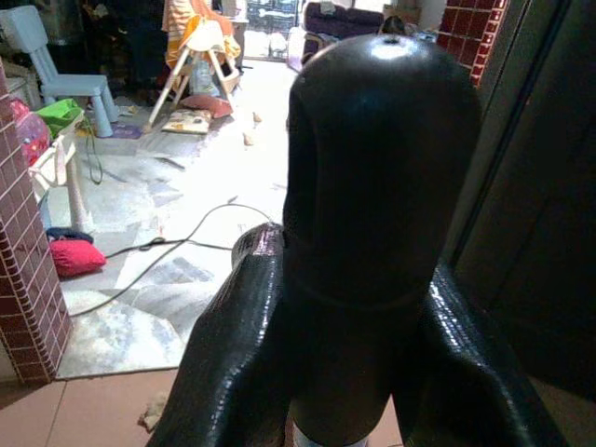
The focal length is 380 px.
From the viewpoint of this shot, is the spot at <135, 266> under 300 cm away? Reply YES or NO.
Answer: YES
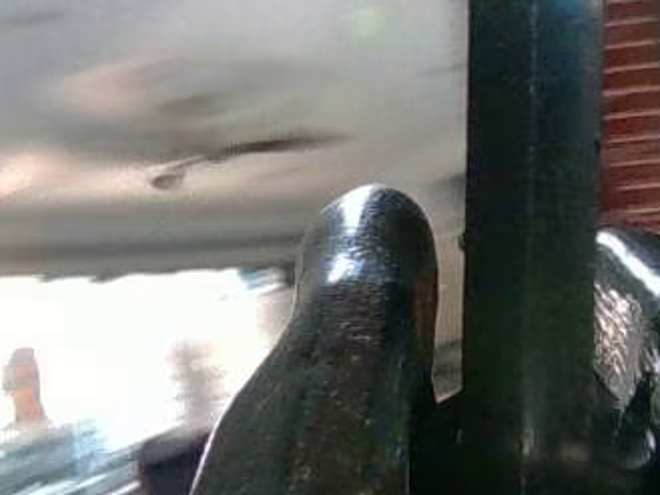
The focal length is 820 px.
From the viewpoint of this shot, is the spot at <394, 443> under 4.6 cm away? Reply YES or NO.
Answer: NO
